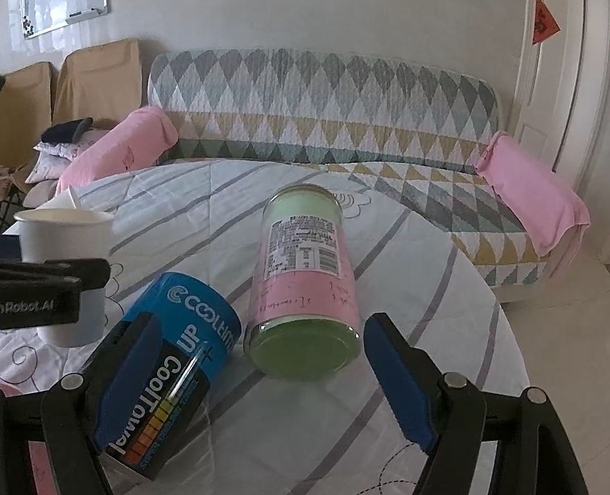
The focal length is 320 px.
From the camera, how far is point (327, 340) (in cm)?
16.1

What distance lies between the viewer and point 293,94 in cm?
114.1

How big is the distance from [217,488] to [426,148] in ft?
4.525

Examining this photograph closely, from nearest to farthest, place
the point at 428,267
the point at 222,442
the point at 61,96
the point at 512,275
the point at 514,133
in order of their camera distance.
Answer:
1. the point at 222,442
2. the point at 428,267
3. the point at 512,275
4. the point at 61,96
5. the point at 514,133

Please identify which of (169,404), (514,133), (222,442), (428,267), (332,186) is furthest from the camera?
(514,133)

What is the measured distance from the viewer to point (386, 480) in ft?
0.456

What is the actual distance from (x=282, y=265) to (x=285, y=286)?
0.017 metres

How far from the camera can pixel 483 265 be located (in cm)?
90.9

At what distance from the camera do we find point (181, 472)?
133mm

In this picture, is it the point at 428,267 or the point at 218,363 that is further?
the point at 428,267

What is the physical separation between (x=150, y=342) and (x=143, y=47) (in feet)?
5.021

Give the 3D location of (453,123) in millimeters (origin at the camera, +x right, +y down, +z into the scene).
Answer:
(666, -528, 1214)

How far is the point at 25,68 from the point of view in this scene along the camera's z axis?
0.994 m

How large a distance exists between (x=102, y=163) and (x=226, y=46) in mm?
801

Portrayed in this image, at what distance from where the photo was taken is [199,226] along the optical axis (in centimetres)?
29.8

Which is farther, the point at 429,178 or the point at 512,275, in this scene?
the point at 429,178

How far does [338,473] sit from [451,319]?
0.147m

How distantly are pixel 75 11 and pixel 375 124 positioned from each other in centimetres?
153.2

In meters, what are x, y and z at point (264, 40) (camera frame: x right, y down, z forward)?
(-0.145, -0.887, 1.147)

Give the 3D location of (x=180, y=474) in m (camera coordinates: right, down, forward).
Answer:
(-0.063, 0.126, 0.132)

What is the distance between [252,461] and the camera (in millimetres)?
145

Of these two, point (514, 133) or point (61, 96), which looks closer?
point (61, 96)

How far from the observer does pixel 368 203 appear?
350mm
